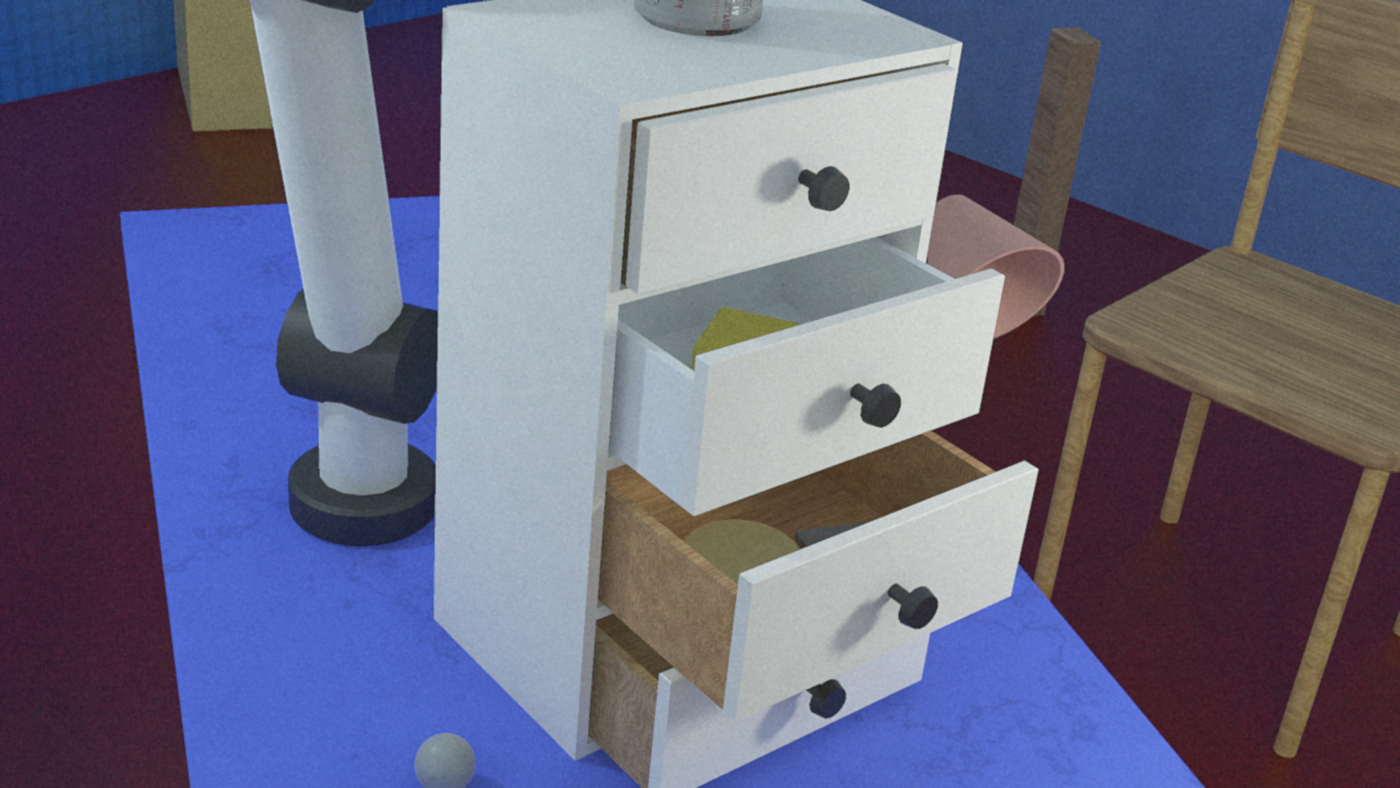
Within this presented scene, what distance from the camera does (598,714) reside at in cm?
116.7

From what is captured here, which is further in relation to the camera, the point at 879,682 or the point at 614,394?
the point at 879,682

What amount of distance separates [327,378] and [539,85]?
400 millimetres

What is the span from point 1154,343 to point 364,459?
1173mm

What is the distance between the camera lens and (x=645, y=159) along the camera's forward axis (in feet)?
3.16

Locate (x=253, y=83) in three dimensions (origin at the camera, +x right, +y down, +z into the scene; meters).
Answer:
(-0.957, -0.666, 3.691)

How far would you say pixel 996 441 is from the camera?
2845 millimetres

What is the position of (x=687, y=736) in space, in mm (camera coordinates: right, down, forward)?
(-8, 222, 1115)

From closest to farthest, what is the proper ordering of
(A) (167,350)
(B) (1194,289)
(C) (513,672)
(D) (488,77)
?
(D) (488,77) < (C) (513,672) < (A) (167,350) < (B) (1194,289)

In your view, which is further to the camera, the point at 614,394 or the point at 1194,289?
the point at 1194,289

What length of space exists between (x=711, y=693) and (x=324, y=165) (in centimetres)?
45.4

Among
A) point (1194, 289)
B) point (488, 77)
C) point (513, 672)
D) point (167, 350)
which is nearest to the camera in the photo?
point (488, 77)

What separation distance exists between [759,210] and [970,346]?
178 millimetres

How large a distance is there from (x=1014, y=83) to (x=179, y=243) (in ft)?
7.96

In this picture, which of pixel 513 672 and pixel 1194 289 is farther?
pixel 1194 289

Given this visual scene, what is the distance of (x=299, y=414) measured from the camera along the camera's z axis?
1539 millimetres

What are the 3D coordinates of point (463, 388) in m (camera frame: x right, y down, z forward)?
(-0.161, -0.004, 1.171)

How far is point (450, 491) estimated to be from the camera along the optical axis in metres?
1.22

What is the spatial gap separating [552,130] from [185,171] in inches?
106.53

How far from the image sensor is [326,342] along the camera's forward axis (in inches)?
51.33

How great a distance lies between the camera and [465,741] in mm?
1133

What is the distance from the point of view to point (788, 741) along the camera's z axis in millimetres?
1193

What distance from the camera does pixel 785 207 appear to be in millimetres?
1048
